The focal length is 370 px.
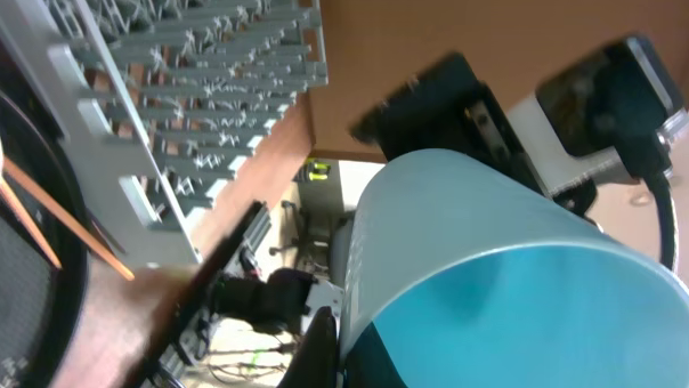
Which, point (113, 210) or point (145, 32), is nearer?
point (113, 210)

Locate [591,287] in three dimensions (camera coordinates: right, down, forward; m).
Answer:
(0.075, 0.028, 0.111)

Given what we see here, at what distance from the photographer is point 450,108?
0.18 meters

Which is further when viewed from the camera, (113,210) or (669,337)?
(113,210)

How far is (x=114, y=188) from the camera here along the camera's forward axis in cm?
32.9

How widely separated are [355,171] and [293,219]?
73.8cm

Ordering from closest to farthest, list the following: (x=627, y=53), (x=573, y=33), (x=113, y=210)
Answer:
(x=627, y=53) < (x=113, y=210) < (x=573, y=33)

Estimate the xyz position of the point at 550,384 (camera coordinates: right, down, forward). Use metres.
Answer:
(0.065, 0.060, 0.115)

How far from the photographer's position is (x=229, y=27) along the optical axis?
1.701 feet

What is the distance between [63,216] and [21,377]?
139 mm

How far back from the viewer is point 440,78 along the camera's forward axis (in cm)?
17.8

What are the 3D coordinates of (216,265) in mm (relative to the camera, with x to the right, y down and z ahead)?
(-200, 112, 578)

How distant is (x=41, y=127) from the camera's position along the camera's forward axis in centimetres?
29.2

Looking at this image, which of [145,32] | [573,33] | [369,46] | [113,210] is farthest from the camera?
[369,46]

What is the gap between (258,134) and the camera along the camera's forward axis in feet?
1.74

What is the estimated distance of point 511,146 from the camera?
0.20 m

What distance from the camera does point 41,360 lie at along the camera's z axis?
0.32 m

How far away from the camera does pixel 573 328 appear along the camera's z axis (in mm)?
117

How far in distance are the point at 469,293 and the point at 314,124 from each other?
34.32 inches

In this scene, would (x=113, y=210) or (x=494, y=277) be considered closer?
(x=494, y=277)

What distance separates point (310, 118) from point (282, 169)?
20.8cm

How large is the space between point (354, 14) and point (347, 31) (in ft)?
0.13

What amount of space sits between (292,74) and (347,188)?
237.9 cm
